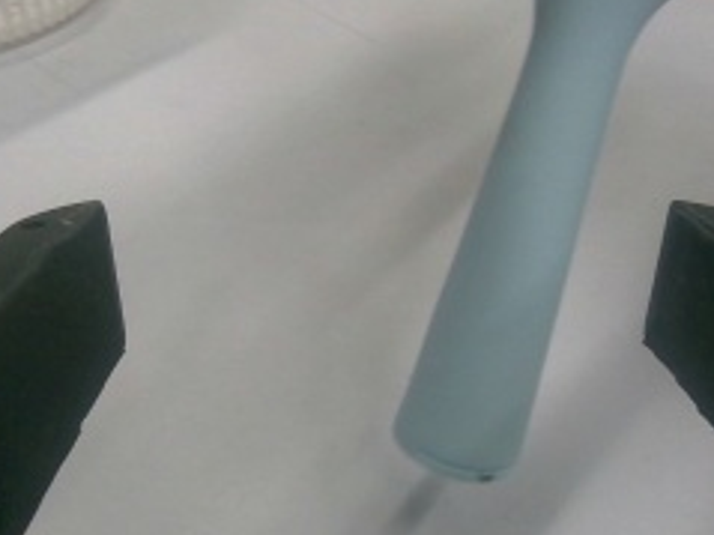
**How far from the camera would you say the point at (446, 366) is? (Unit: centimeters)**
Maybe 14.9cm.

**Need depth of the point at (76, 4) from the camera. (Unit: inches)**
I'd say 11.1in.

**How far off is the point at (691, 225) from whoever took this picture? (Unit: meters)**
Depth: 0.083m.

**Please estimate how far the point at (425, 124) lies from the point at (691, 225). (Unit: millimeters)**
roughly 203mm

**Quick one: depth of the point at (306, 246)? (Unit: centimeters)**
The point at (306, 246) sits about 22.7cm away.

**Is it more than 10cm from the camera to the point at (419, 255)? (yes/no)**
Yes.

